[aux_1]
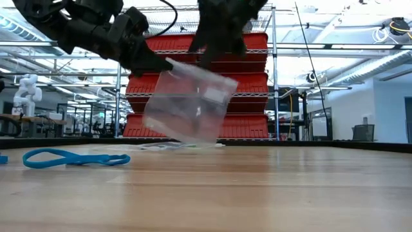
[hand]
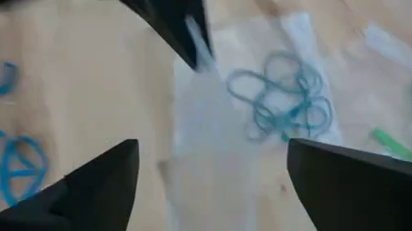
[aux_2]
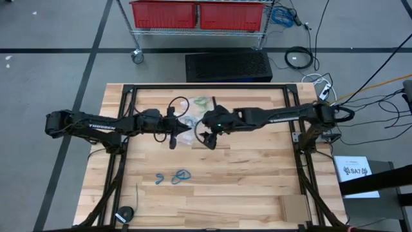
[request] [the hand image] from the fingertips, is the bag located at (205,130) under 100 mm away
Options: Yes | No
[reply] No
